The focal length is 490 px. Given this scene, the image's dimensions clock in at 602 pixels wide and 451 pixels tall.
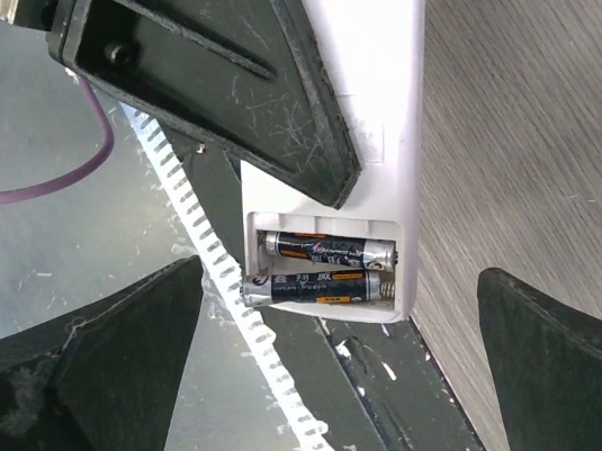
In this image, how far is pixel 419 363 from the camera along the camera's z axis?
30.7 cm

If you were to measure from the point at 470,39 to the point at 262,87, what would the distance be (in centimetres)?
17.7

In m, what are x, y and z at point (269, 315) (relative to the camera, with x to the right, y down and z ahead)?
(-0.022, 0.065, 0.356)

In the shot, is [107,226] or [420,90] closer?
[420,90]

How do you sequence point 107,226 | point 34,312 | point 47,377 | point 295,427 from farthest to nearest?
1. point 34,312
2. point 107,226
3. point 295,427
4. point 47,377

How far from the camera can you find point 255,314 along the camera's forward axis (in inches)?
14.30

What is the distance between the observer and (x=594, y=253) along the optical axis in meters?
0.244

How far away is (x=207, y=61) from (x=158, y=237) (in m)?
0.286

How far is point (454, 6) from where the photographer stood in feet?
0.850

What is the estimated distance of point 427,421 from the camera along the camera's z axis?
0.311 meters

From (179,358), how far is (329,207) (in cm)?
5.9

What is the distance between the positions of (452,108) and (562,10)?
7.3 centimetres

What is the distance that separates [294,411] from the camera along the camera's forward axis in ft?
1.187

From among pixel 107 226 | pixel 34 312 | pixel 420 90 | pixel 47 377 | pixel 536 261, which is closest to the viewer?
pixel 47 377

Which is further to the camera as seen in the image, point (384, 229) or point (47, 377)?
point (384, 229)

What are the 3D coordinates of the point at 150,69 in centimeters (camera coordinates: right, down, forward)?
(-4.2, -4.4, 14.0)

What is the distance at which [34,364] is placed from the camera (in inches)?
2.95

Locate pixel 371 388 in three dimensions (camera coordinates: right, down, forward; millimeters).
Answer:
(49, 110, 327)

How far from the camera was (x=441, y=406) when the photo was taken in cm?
30.4

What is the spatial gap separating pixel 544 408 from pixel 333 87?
93 millimetres

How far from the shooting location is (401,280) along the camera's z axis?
140 mm

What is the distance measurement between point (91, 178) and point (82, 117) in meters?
0.051

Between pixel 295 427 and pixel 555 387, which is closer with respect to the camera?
pixel 555 387
